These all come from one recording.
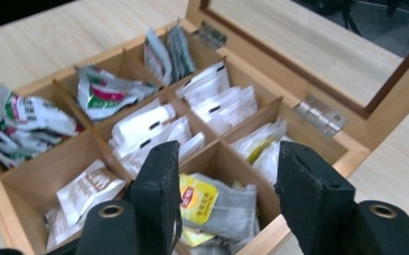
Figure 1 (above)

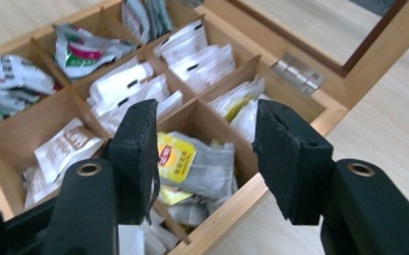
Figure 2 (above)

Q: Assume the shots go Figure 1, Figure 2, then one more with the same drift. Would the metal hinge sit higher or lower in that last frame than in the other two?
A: higher
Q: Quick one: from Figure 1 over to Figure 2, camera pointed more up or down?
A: down
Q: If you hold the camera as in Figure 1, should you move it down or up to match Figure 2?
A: down
